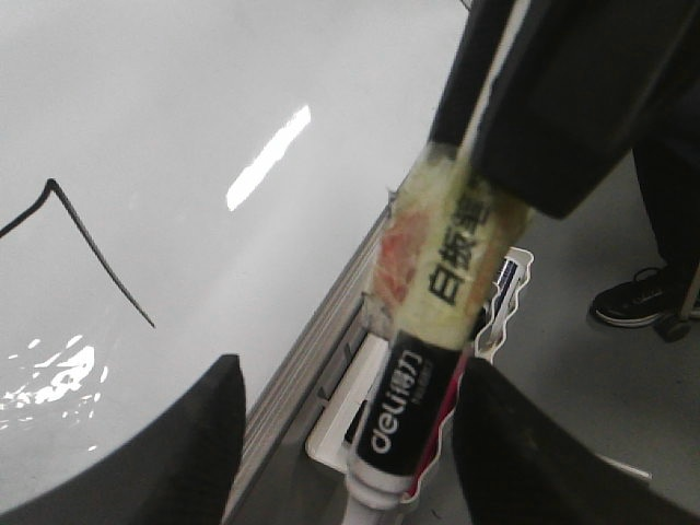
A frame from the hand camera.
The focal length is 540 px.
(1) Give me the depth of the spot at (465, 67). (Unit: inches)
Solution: 5.1 in
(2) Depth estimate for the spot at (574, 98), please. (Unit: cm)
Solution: 10.4 cm
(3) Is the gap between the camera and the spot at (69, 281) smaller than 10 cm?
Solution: No
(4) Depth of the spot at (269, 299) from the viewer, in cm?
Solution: 26.6 cm
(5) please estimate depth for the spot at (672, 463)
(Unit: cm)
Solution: 102.7 cm
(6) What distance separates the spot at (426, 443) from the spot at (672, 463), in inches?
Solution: 44.8 in
